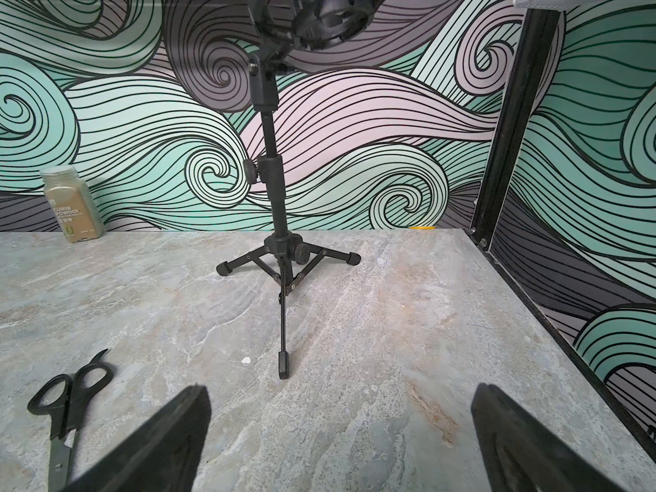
[request] Estimate depth: pixel (272, 360). Reply in plain English.
[reply] I'd estimate 26.6 cm.
[request] Please identify which of pixel (348, 362) and pixel (42, 315) is nearest the camera. Reply in plain English.
[reply] Pixel (348, 362), by the look of it.
[request] Can you estimate how far pixel (598, 240) is from pixel (272, 360)? Reply in plain English.
[reply] They're about 36.4 cm apart.
[request] Length of the straight line joining pixel (655, 129) and pixel (42, 315)? Reply in plain English.
[reply] Around 64.3 cm, point to point.
[request] Work out how far pixel (598, 240) is from the camera's viewpoint. Reply in plain English.
[reply] Depth: 29.3 cm.
[request] Depth reading at pixel (575, 281)? Reply in plain English.
[reply] That's 32.2 cm.
